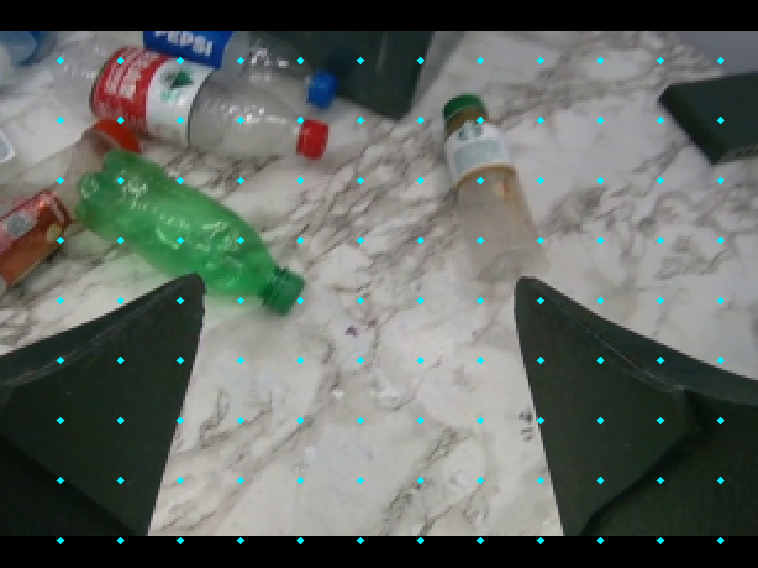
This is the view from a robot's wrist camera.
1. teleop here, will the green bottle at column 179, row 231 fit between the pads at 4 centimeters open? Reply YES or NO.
NO
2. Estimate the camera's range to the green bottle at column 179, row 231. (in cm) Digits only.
33.9
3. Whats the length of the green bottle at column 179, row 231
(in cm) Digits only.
15.8
